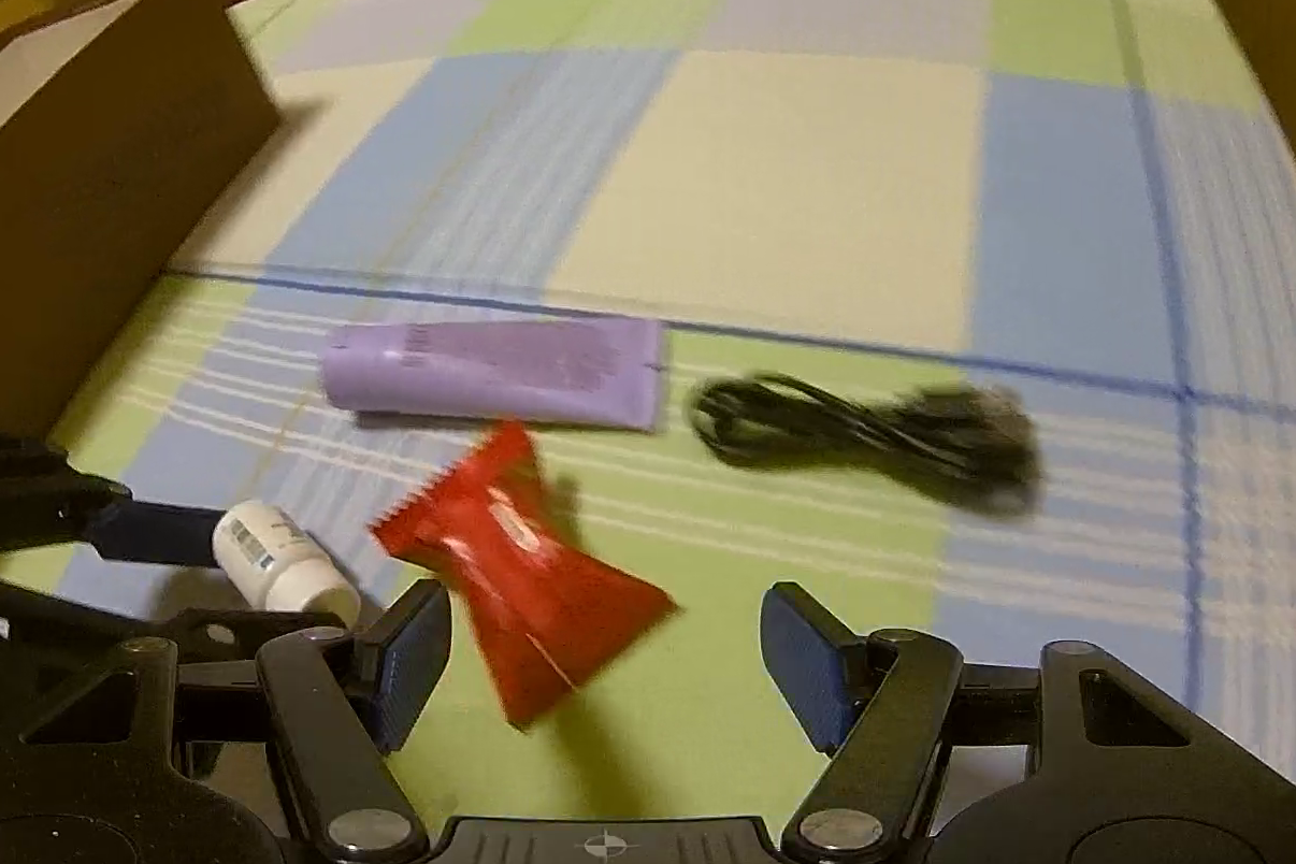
Taking x as the pixel column, increasing rightward, which object would argmax over x return: the bottle @ (269,556) or the tube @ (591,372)?
The tube.

With y growing downward, would a filter keeping objects whose y is greater than the y of the bottle @ (269,556) keep the tube?
No.

Drawing a vertical line through the bottle @ (269,556), how many of the red snack packet @ (549,614) and the bottle @ (269,556) lie strictly to its left in the picture: none or one?
None.

In a top-to-bottom list of what's in the photo, would the tube be placed after the red snack packet @ (549,614)?
No.

